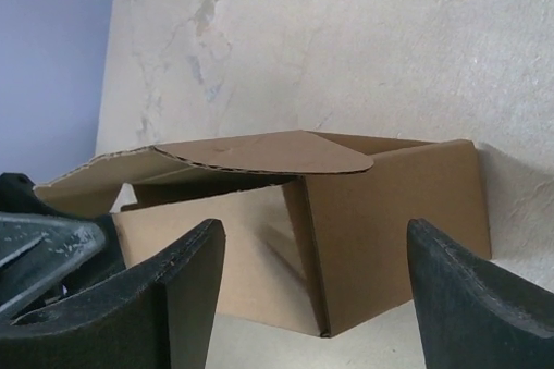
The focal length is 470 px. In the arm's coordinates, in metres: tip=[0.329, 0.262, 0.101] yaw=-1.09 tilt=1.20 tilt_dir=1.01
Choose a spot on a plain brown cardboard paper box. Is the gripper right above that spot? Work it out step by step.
Plain brown cardboard paper box: at (315, 197)
Going straight down, the gripper lands at: (314, 226)
Error right in the picture ~ 0.007 m
Error up in the picture ~ 0.010 m
Picture right, in the arm's axes = (cos(yaw), sin(yaw)) = (cos(-1.09), sin(-1.09)) = (0.462, -0.887)
Picture up, in the arm's axes = (-sin(yaw), cos(yaw)) = (0.887, 0.462)
Move = error right * picture right + error up * picture up = 0.007 * (0.462, -0.887) + 0.010 * (0.887, 0.462) = (0.012, -0.002) m
Target = tip + move = (0.329, 0.262) + (0.012, -0.002) = (0.341, 0.260) m
Length of the move = sqrt(0.012**2 + (-0.002)**2) = 0.012 m
Lined up (within 0.02 m)? 0.012 < 0.02, so yes
